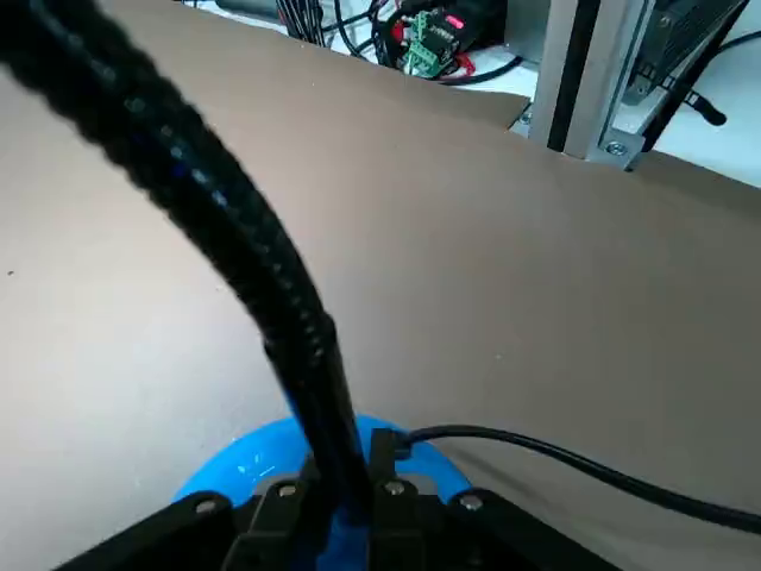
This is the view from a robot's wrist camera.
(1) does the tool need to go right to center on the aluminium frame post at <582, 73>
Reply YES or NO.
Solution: YES.
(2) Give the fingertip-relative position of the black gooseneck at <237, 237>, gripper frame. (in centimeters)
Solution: Left: 0.8 cm / up: 7.2 cm / back: 9.5 cm.
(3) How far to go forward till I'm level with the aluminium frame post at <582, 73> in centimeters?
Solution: Approx. 9.9 cm.
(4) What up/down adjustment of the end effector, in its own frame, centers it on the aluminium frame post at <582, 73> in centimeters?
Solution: Up: 15.5 cm.
